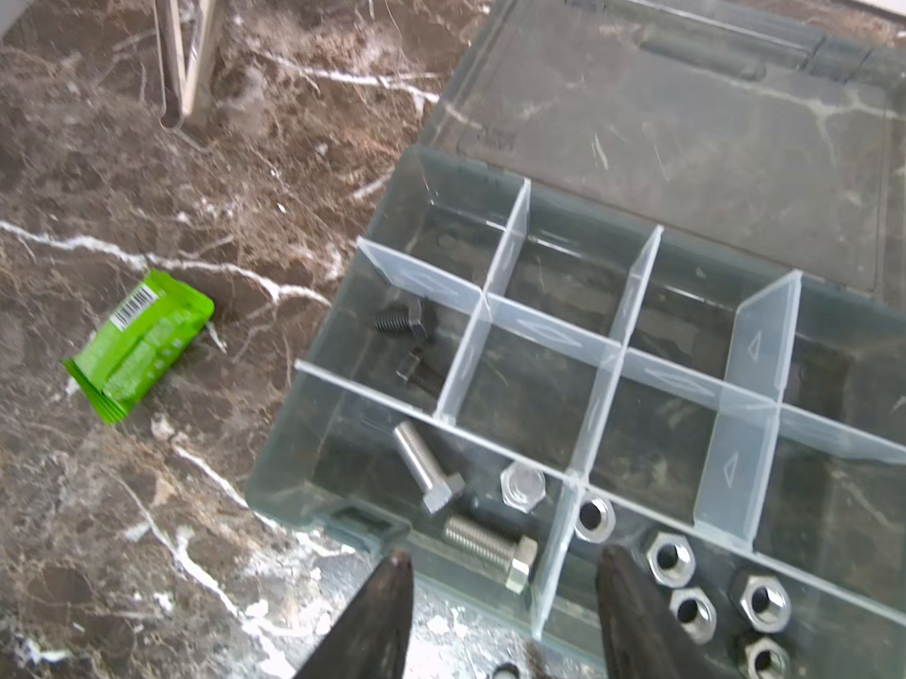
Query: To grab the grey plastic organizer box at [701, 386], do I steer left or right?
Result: Right.
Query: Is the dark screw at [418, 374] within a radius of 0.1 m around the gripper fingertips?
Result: Nope.
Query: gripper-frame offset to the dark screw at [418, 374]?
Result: Left: 0.051 m, then down: 0.037 m, then forward: 0.148 m.
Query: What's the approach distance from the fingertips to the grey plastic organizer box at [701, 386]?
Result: 0.104 m.
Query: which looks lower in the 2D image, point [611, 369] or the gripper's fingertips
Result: The gripper's fingertips.
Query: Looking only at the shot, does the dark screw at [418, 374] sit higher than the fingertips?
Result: Yep.
